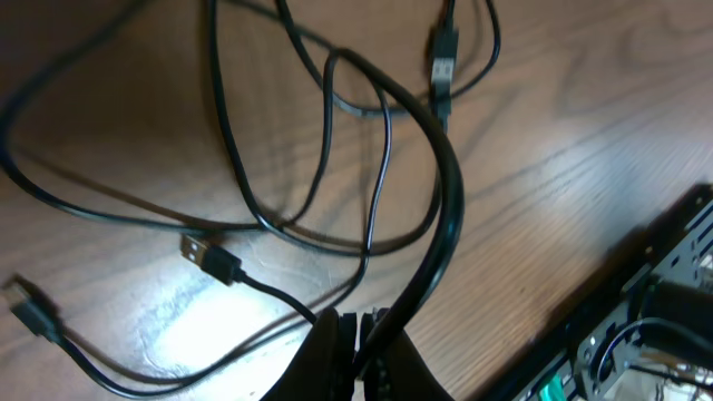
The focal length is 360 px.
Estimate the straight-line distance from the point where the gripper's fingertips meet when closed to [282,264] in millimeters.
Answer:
108

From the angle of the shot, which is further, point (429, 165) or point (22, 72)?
point (429, 165)

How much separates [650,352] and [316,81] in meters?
0.376

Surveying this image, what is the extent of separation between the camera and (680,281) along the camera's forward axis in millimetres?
355

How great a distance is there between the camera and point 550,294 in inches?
12.20

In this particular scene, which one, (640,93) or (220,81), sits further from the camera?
(640,93)

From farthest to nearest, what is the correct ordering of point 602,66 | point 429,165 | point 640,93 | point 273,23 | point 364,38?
1. point 640,93
2. point 602,66
3. point 429,165
4. point 364,38
5. point 273,23

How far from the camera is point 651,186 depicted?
36.9 centimetres

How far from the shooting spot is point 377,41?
207 millimetres

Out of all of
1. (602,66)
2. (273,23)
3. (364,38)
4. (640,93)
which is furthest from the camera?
(640,93)

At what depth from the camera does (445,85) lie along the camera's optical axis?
0.741 feet

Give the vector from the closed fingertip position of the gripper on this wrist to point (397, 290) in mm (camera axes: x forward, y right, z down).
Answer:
(138, 25, 23)

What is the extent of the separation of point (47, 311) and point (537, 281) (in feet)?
1.039

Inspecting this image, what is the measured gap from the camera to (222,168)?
176mm

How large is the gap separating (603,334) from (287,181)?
294 mm

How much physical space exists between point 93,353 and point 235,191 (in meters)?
0.095

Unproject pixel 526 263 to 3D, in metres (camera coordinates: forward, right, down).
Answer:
(0.290, 0.134, 0.050)

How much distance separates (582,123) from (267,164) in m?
0.267

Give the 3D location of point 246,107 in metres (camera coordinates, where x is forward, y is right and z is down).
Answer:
(0.178, -0.056, -0.046)

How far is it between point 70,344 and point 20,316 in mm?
22

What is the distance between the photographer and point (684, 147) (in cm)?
39.2

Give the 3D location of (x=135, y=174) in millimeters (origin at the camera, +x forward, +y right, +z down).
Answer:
(160, -100, -12)

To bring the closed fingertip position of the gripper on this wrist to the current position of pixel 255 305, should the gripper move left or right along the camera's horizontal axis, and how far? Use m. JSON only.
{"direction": "left", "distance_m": 0.054}

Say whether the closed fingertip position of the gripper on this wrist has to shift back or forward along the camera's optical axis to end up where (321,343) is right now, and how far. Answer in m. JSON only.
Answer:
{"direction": "back", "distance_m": 0.023}

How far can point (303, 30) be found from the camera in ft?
0.613

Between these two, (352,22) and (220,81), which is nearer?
(220,81)

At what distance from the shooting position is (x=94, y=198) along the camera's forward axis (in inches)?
6.04
